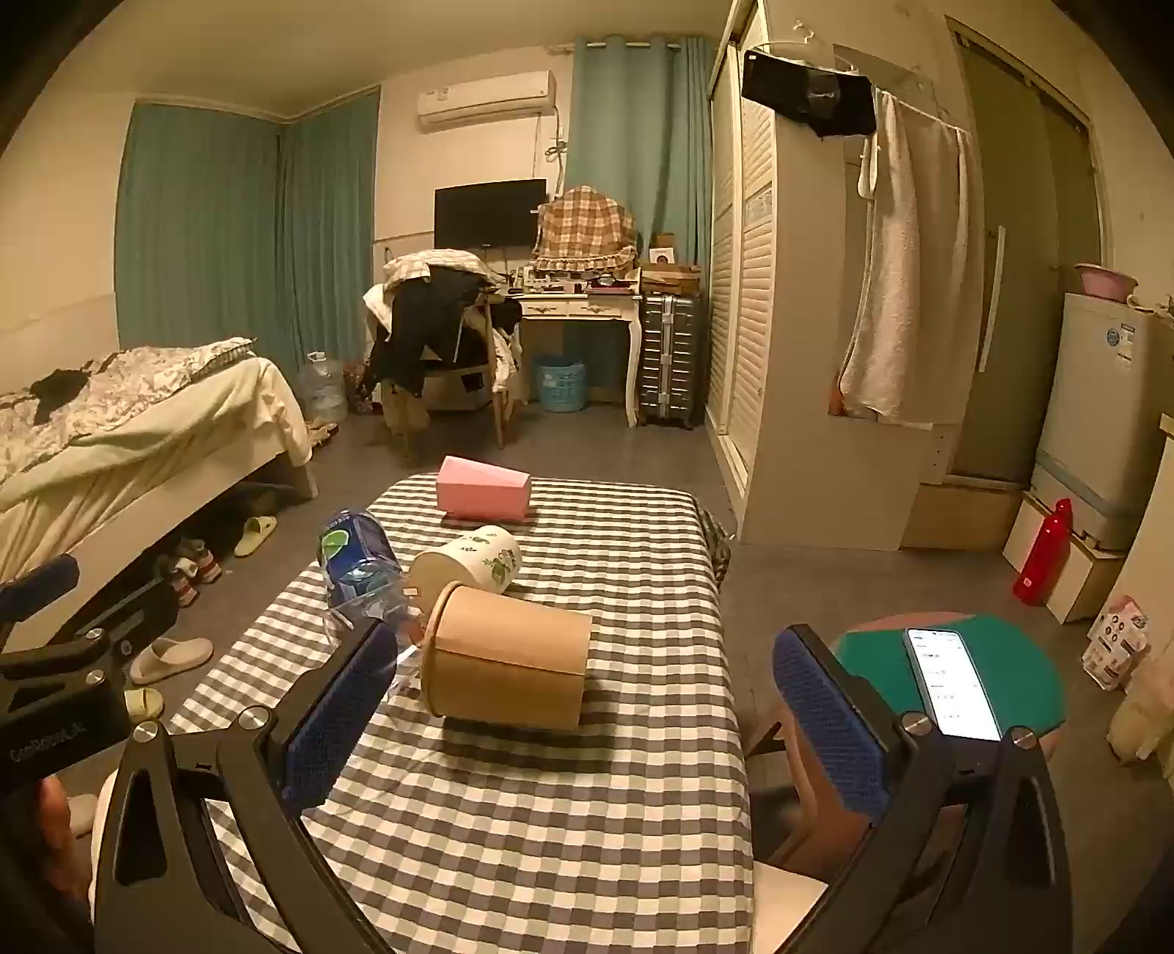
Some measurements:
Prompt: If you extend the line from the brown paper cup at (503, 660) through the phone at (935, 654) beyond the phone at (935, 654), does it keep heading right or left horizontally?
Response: Right

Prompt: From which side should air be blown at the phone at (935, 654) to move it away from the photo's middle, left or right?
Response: Left

